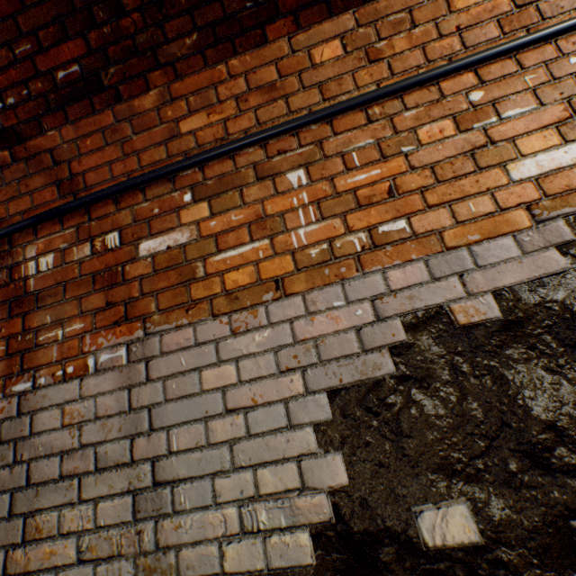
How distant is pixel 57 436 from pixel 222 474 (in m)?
0.73

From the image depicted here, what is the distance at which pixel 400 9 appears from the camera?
1291 millimetres

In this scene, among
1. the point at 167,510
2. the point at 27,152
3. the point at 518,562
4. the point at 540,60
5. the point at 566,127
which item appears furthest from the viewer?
the point at 27,152

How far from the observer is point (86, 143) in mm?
1493

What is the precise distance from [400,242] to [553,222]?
0.50m

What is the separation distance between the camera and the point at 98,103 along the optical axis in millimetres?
1482

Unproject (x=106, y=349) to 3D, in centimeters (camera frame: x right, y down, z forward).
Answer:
(-78, 27, 124)

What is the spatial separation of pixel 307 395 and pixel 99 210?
1334mm

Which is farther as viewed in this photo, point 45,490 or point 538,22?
point 538,22

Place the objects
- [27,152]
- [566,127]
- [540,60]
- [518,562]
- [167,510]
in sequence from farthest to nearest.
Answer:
[27,152] → [540,60] → [566,127] → [167,510] → [518,562]

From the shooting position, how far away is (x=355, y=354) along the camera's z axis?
103 cm

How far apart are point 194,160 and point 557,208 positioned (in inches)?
56.9

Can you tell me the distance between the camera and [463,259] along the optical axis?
1.05 metres

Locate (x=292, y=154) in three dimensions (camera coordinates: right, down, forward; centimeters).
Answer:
(2, -60, 130)

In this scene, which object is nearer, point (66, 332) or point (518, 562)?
point (518, 562)

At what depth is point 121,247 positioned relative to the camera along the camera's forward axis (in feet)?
4.49

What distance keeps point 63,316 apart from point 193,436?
0.85 m

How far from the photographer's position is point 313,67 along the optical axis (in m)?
1.34

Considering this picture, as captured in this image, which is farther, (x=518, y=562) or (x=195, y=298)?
(x=195, y=298)

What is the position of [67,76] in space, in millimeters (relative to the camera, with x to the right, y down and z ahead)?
(-1138, -1087, 1483)

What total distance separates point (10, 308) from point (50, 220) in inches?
18.5

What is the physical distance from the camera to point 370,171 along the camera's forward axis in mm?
1211

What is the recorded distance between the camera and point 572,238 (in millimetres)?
961
